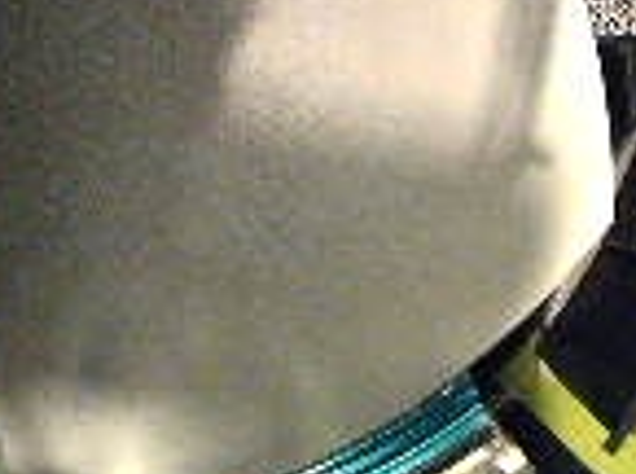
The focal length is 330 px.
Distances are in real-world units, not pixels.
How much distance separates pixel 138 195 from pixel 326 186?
0.037 meters

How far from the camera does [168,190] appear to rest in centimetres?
5.9

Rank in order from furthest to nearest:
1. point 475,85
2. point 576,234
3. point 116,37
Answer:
point 576,234 > point 475,85 > point 116,37

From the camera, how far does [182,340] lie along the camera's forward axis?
76 mm

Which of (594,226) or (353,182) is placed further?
(594,226)

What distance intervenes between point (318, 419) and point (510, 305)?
74 millimetres

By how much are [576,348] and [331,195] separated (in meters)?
0.830

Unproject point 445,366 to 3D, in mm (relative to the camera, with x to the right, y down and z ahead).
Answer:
(42, 47, 111)

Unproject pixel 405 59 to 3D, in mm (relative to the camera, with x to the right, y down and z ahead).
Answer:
(18, -35, 59)

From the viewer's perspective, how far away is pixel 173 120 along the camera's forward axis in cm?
5.3

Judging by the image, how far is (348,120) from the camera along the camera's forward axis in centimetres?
6.2

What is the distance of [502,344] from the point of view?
180.2 cm

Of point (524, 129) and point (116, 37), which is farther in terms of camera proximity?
point (524, 129)

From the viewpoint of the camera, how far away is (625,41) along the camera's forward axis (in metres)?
0.849

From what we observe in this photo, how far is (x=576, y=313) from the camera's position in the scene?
2.126ft

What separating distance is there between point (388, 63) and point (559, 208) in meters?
0.081

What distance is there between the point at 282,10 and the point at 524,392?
2227 mm

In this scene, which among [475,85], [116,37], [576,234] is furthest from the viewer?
[576,234]

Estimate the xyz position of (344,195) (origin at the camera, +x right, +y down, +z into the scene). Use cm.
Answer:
(0.6, -0.9, 6.9)

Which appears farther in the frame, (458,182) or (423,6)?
(458,182)

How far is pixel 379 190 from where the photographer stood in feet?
0.234

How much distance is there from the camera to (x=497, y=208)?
8.5cm

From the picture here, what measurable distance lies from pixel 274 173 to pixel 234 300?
1.19 inches
